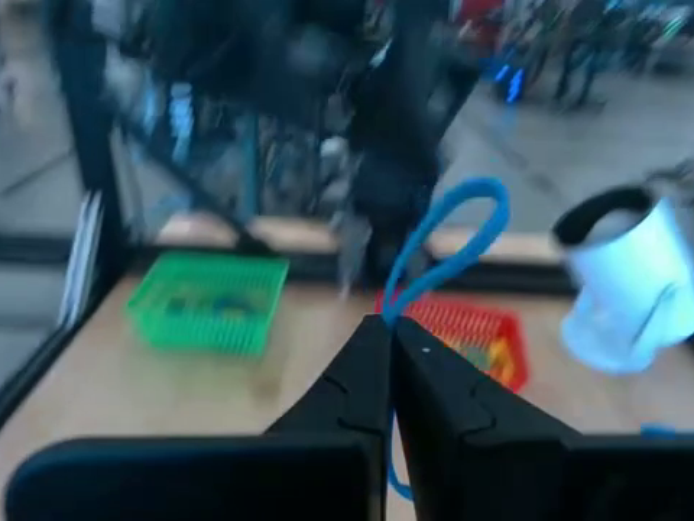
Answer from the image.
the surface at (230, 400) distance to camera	45 cm.
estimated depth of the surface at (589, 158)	390 cm.
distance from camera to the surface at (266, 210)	232 cm.
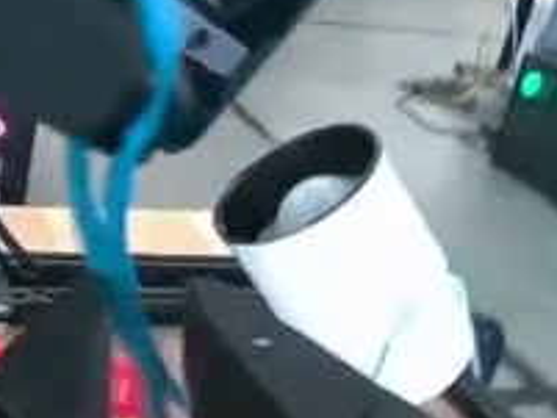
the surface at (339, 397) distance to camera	8 cm.
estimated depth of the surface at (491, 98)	445 cm.
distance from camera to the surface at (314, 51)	474 cm.
